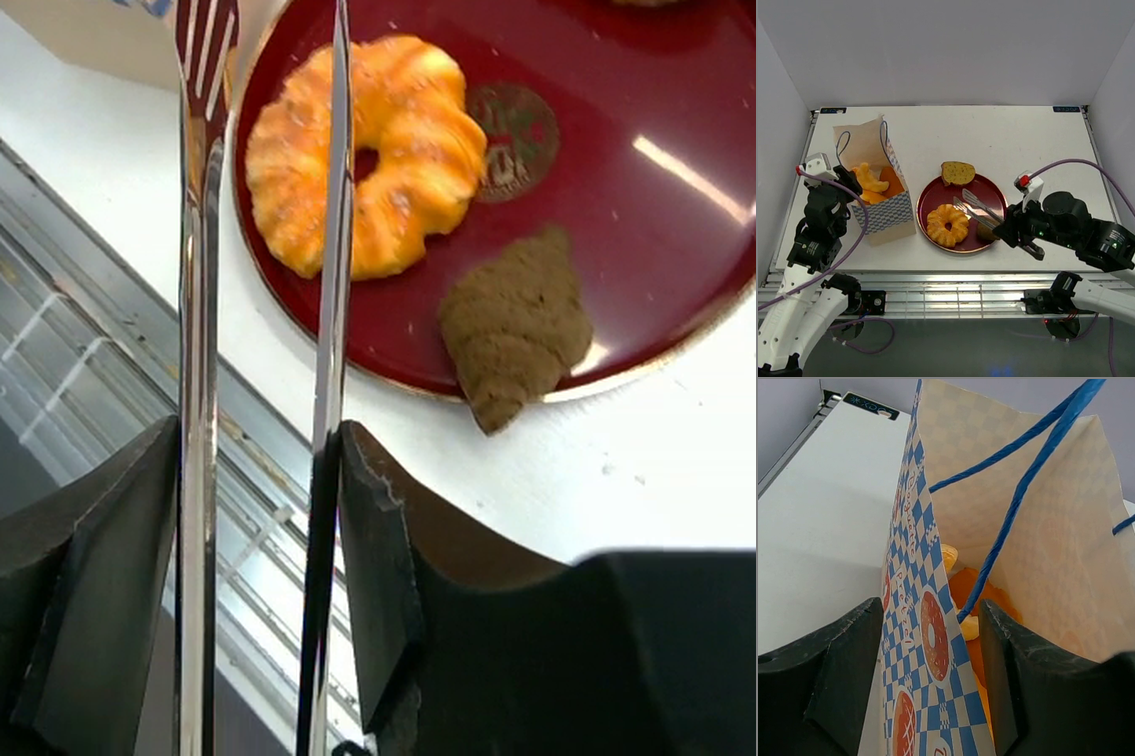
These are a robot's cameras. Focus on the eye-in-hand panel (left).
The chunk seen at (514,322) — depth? 30.9 cm
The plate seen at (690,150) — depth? 34.2 cm
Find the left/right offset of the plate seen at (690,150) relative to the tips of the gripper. 21.7 cm to the right
